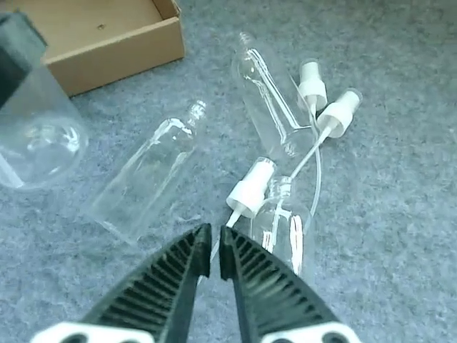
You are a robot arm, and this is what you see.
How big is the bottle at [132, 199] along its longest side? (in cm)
Roughly 11.8 centimeters

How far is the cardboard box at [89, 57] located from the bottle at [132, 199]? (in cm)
Roughly 11.3 centimeters

